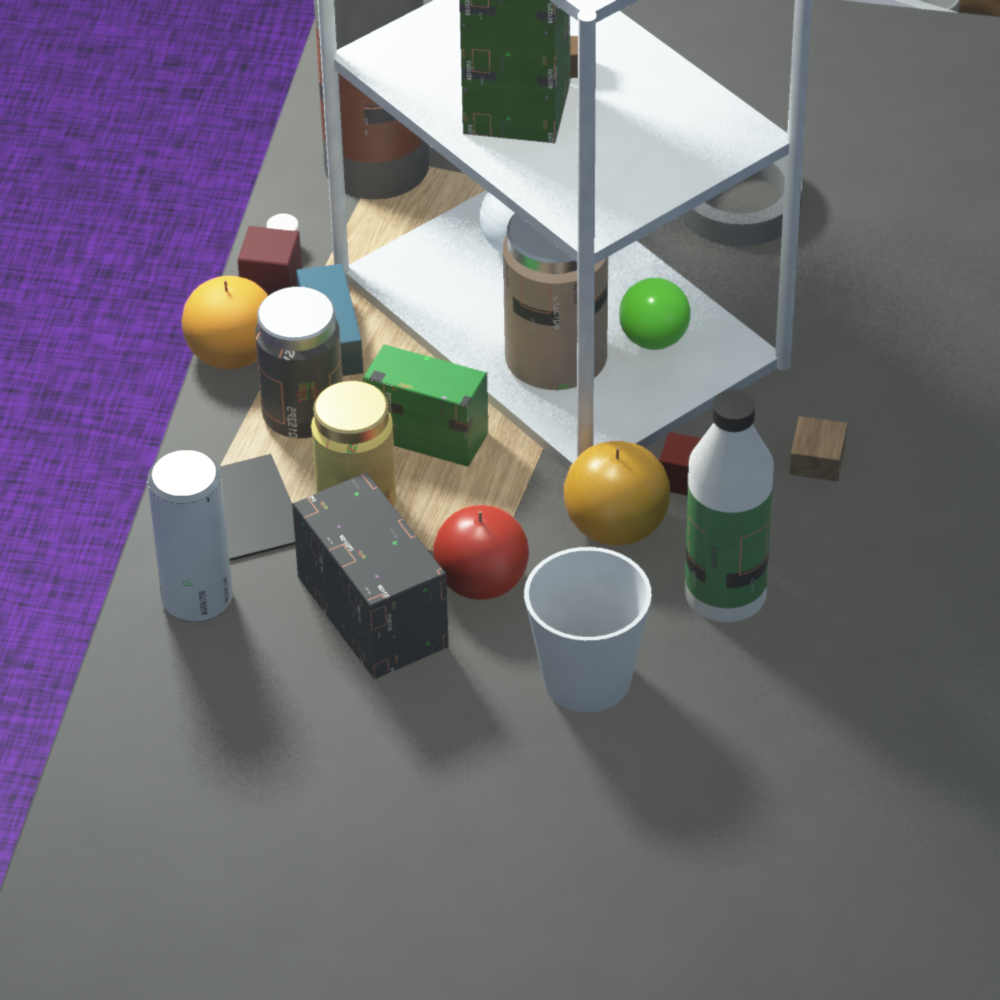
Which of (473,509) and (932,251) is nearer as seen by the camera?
(473,509)

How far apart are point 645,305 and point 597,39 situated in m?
0.210

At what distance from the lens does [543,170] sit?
271.9 cm

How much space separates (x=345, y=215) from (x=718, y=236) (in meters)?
0.310

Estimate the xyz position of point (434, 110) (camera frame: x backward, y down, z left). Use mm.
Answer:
(-2769, -293, 49)

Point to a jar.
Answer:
(353, 437)

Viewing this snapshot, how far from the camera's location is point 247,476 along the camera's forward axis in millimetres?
2823

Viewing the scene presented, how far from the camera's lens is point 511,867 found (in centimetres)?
255.8

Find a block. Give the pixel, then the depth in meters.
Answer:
[270, 258], 2.940 meters

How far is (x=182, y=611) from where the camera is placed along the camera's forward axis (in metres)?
2.711

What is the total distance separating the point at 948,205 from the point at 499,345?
0.410 m

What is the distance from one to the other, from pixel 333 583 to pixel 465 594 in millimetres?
101

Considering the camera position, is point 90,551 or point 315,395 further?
point 90,551

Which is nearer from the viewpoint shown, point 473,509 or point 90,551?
point 473,509

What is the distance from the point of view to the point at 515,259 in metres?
2.793

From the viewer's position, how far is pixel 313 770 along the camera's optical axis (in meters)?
2.622

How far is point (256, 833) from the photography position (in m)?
2.582

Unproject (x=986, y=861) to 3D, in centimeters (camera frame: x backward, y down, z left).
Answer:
(-255.6, 25.1, -33.8)

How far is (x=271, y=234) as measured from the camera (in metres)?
2.960
